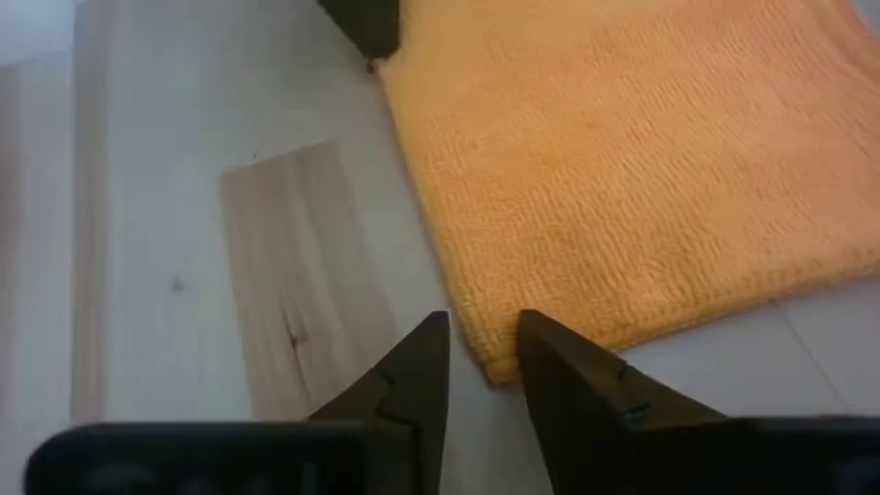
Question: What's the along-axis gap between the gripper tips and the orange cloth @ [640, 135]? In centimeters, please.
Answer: Around 3.6 cm forward.

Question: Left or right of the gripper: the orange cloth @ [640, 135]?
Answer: It's right for the orange cloth @ [640, 135].

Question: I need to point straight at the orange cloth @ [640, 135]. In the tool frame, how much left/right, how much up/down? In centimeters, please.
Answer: Shift 4.7 cm right and 4.2 cm up.

